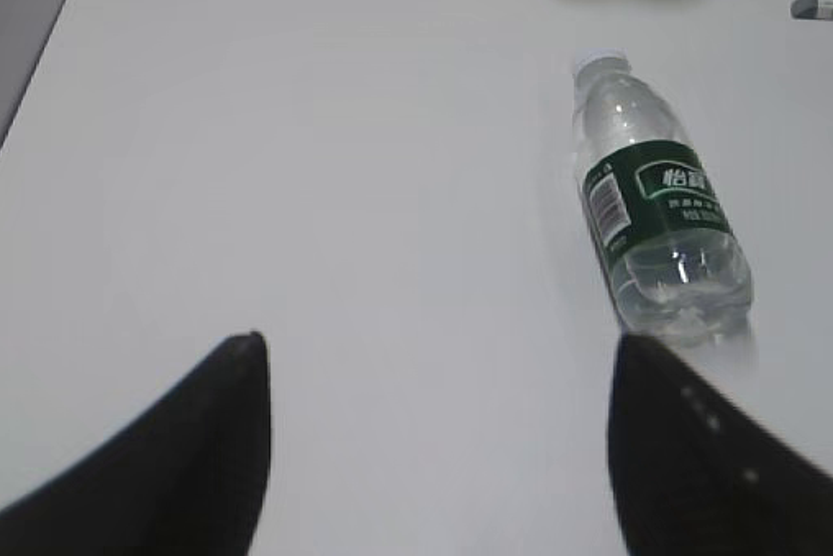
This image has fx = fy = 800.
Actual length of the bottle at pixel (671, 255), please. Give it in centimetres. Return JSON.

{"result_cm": 16.5}

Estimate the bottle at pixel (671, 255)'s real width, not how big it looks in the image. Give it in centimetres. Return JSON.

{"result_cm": 5.7}

